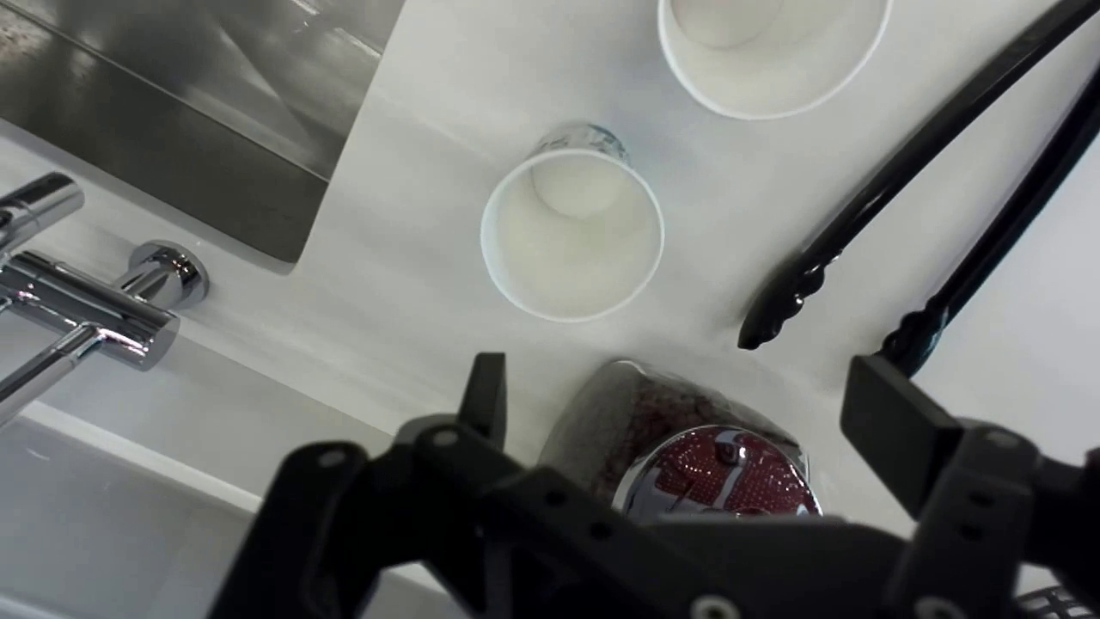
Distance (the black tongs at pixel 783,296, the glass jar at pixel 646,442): 13.0 cm.
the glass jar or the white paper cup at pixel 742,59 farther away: The glass jar.
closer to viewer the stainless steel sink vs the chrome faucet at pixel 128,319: The chrome faucet.
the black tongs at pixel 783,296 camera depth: 41.0 cm.
